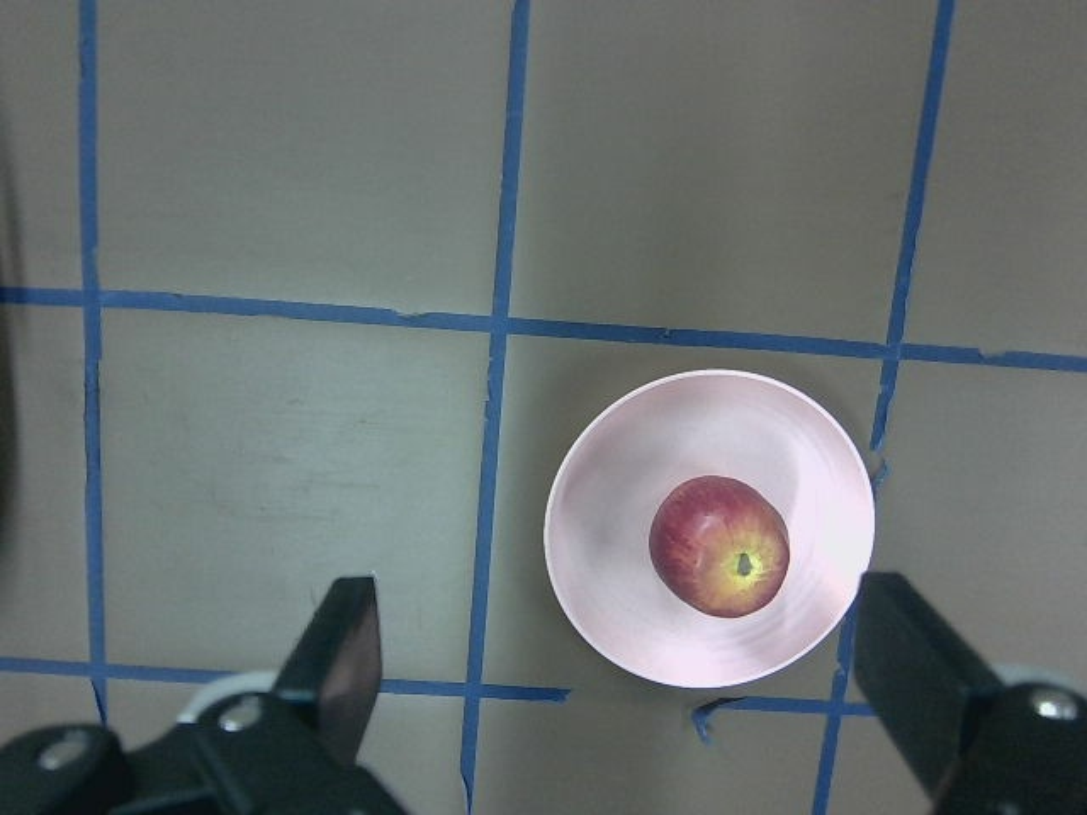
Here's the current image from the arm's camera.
The real-world width of the plate is close to 19.7 centimeters.
From the apple at (717, 547) to the plate at (595, 544) it is 9.3 centimeters.
The plate lies at roughly 49.0 centimeters from the camera.
The width across the apple works out to 7.8 centimeters.
